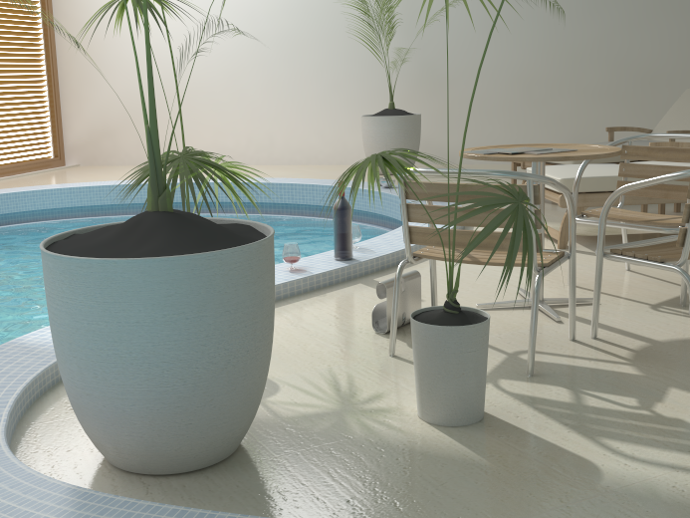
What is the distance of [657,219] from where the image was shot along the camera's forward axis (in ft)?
13.9

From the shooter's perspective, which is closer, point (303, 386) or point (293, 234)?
point (303, 386)

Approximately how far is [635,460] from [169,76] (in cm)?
981

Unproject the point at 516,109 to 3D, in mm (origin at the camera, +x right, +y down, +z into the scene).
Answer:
(1963, -1725, 10234)

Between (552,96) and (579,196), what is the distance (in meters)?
5.04

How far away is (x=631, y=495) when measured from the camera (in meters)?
2.30

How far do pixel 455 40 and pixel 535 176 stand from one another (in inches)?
296

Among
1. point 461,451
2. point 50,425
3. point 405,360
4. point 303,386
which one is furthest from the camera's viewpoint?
point 405,360

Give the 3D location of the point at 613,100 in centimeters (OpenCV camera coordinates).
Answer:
(297, -176, 992)

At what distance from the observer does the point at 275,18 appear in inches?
425

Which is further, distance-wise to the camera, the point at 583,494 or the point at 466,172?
the point at 466,172

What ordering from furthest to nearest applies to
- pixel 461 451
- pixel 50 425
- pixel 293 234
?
1. pixel 293 234
2. pixel 50 425
3. pixel 461 451

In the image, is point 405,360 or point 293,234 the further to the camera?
point 293,234

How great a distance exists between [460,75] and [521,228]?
8264mm

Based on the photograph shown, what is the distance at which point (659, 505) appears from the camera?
225 cm

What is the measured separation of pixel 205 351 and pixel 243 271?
23 cm

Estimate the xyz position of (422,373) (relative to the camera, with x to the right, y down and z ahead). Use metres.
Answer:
(0.24, 0.35, 2.76)

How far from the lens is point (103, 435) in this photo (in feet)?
7.81

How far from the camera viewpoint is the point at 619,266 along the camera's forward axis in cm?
491

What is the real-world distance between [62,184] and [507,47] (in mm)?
5175

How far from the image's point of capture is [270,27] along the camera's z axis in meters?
10.8

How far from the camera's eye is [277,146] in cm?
1113

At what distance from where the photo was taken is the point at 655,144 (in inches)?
240
